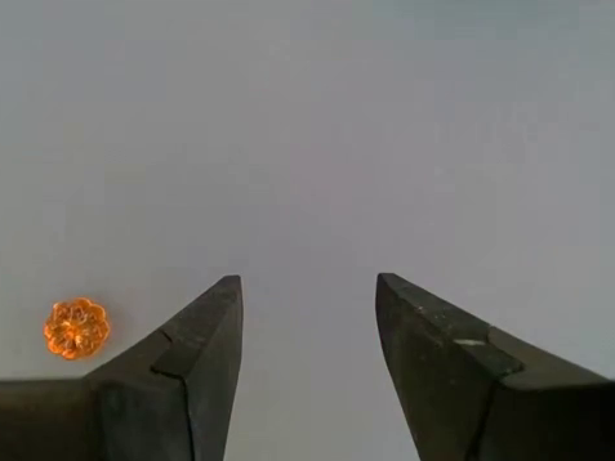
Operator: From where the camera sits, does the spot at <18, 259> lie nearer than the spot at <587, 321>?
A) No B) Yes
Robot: B) Yes
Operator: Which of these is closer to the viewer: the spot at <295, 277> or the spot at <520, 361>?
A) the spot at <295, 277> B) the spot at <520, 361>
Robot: B) the spot at <520, 361>
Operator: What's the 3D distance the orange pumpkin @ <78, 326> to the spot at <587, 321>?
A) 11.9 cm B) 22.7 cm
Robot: B) 22.7 cm
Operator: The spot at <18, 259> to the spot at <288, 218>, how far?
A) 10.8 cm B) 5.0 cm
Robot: A) 10.8 cm
